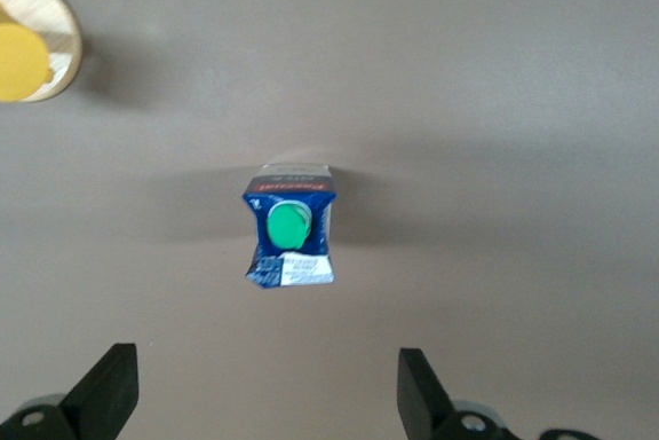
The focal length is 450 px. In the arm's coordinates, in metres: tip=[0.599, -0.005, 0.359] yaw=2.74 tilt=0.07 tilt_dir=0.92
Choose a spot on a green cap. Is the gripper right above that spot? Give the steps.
Green cap: pixel (288, 217)
Where the gripper would land: (286, 252)
Error right in the picture ≈ 0.002 m
Error up in the picture ≈ 0.028 m
Picture right, in the arm's axes = (cos(yaw), sin(yaw)) = (cos(2.74), sin(2.74)) = (-0.920, 0.391)
Picture up, in the arm's axes = (-sin(yaw), cos(yaw)) = (-0.391, -0.920)
Move = error right × picture right + error up × picture up = 0.002 × (-0.920, 0.391) + 0.028 × (-0.391, -0.920) = (-0.013, -0.025) m
Target = tip + move = (0.599, -0.005) + (-0.013, -0.025) = (0.586, -0.030) m
Distance to move = √((-0.013)² + (-0.025)²) = 0.028 m
Lined up (within 0.02 m)? 0.028 ≥ 0.02, so no
